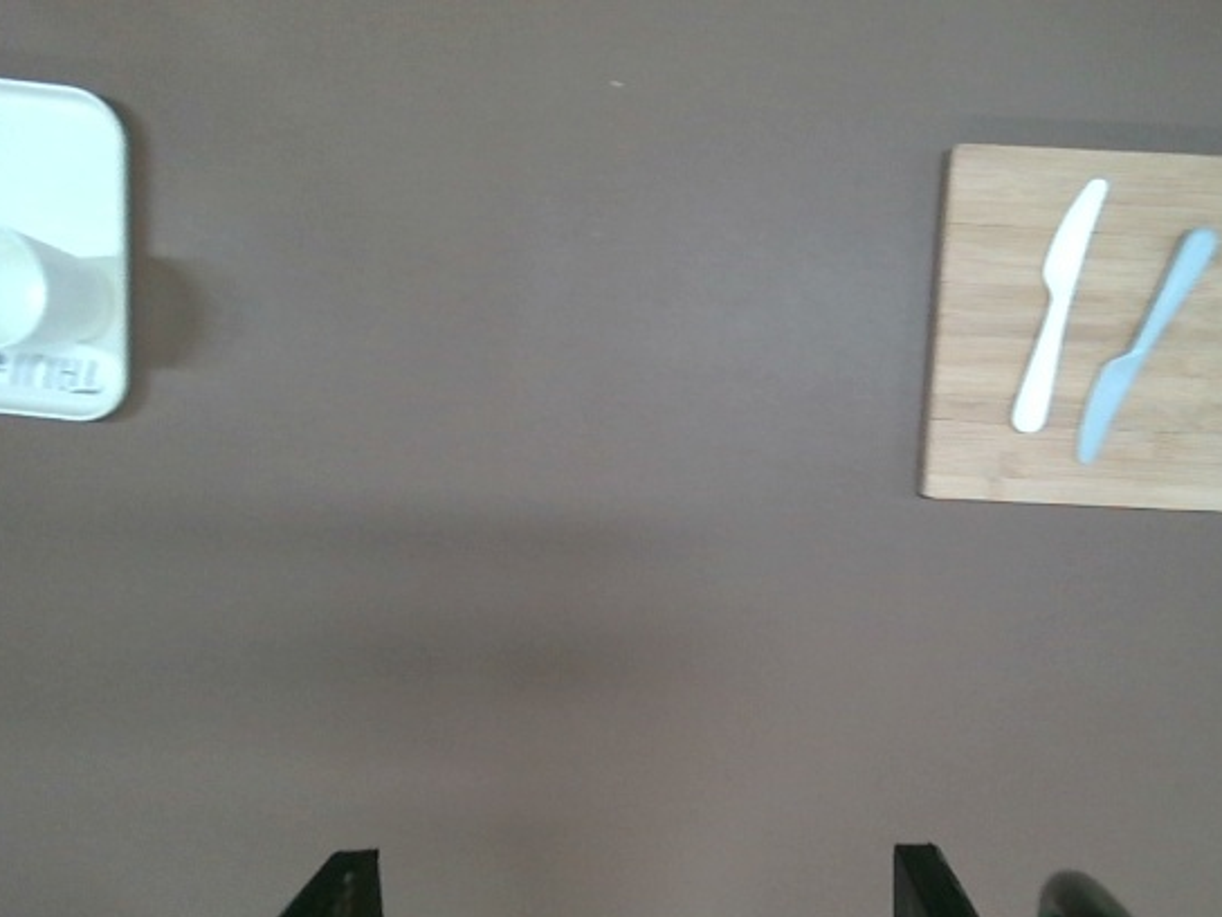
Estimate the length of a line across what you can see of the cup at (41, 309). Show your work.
Actual size ≈ 6.3 cm
Edge pixels: (41, 243), (41, 347)
Size in pixels = 347 - 243 = 104 px
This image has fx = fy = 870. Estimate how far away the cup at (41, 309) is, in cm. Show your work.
Distance = focal length × actual size / size in pixels = 870 × 6.3 / 104 = 52.7 cm
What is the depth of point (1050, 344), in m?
0.60
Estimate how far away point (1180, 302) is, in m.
0.59
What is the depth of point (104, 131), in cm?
57.8
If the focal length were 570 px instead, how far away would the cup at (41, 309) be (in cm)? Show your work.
Distance = focal length × actual size / size in pixels = 570 × 6.3 / 104 = 34.5 cm
